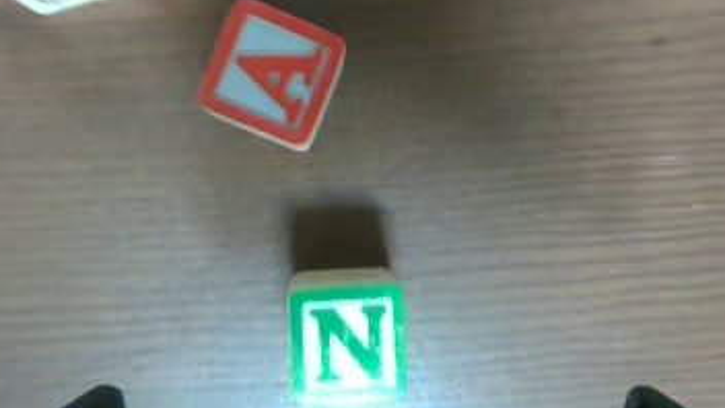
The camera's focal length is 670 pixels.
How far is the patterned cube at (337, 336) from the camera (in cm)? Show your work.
True size ≈ 2.8 cm
Opposite edges: (291, 336), (402, 336)
Size in pixels = 402 − 291 = 111 px
Distance = focal length × true size ÷ size in pixels = 670 × 2.8 ÷ 111 = 16.9 cm
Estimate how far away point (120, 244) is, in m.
0.20
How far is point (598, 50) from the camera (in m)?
0.20
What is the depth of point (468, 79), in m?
0.20
